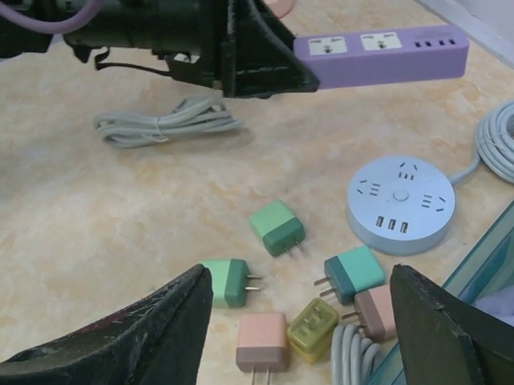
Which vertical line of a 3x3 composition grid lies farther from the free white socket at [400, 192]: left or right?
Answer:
left
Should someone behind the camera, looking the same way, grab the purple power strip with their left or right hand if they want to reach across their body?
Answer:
left
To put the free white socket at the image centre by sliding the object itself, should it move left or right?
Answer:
left
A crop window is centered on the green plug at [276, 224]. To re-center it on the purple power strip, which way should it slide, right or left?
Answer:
right
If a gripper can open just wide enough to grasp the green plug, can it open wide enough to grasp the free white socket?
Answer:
no
